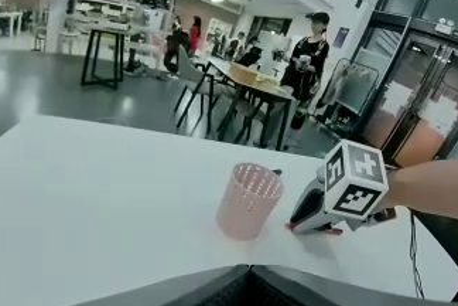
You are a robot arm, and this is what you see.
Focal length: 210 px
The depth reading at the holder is 30.1cm.
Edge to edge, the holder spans 7.6cm.
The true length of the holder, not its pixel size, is 12.8cm.
